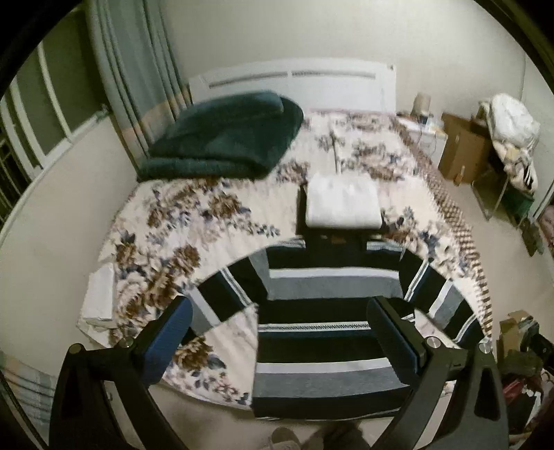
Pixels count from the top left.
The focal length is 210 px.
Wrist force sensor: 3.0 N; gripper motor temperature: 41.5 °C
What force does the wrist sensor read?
3.0 N
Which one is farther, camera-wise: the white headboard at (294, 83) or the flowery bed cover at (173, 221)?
The white headboard
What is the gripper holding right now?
Nothing
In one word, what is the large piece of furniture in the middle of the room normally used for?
Sleeping
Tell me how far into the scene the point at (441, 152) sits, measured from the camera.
1.355 metres
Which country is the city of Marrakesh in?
Marrakesh is in Morocco.
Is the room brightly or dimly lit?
The room is brightly lit.
